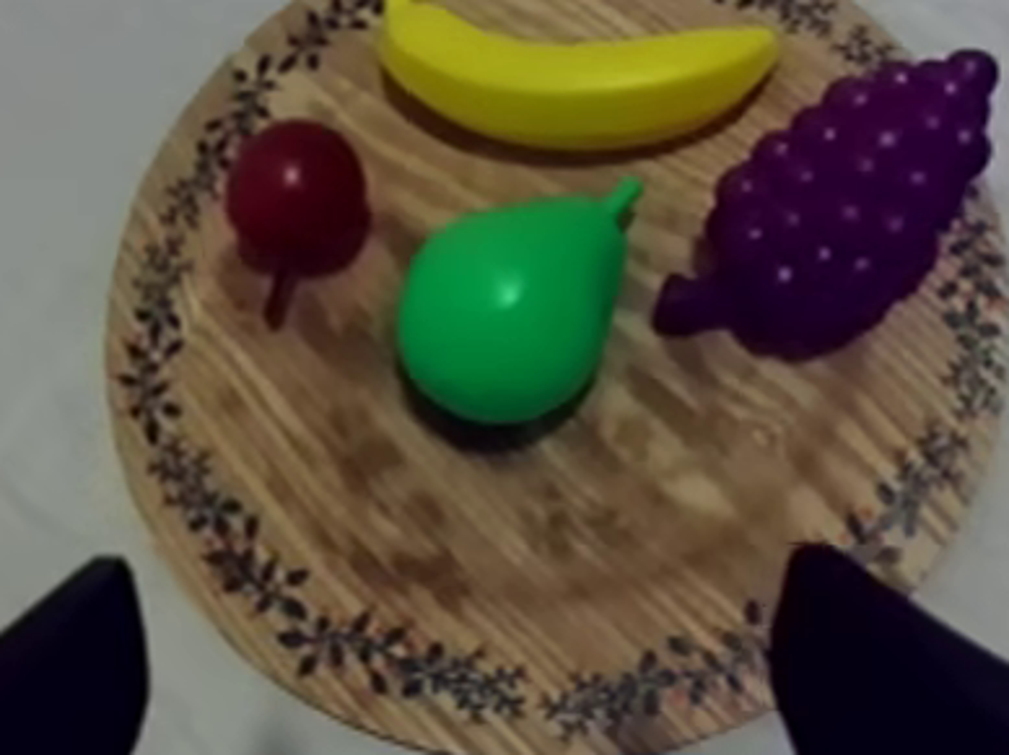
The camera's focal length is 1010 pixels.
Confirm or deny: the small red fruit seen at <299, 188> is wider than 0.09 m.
no
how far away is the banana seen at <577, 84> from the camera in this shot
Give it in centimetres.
The banana seen at <577, 84> sits about 33.3 cm away.
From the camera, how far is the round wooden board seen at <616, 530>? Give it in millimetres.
That's 321 mm.
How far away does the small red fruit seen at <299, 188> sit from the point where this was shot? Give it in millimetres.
334 mm or so.
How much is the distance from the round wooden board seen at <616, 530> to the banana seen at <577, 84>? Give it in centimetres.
About 15.1 cm apart.
